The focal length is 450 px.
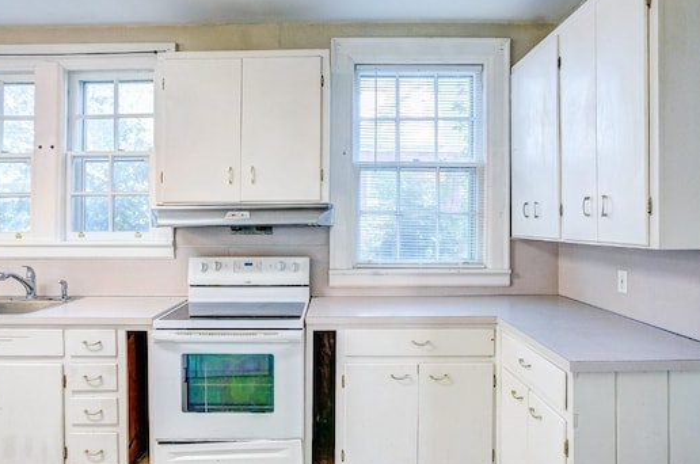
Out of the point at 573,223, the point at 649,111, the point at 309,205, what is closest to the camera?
the point at 649,111

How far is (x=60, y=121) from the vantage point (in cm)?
269

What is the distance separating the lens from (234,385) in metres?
2.07

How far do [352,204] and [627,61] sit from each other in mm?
1523

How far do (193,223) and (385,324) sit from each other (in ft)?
3.72

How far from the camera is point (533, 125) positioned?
7.84ft

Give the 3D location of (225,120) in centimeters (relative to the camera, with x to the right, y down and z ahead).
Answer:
(-68, -61, 242)

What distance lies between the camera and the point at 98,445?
2.11m

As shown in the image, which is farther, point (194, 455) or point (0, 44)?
point (0, 44)

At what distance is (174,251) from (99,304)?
507 millimetres

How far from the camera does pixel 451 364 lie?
2.17m

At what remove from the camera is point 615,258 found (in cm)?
227

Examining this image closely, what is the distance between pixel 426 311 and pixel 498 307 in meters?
0.42

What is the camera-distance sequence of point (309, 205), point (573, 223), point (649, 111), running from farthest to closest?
point (309, 205)
point (573, 223)
point (649, 111)

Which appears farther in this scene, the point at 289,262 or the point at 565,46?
the point at 289,262

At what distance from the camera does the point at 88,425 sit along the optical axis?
6.91ft

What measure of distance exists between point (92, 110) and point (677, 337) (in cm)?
329

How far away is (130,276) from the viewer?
2698mm

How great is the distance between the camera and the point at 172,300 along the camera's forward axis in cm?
258

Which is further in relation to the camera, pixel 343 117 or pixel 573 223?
pixel 343 117

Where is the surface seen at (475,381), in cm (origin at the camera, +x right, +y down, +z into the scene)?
(60, 72, 218)

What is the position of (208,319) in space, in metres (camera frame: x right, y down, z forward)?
(-0.68, 0.42, 2.12)

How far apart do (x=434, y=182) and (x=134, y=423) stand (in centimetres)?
215
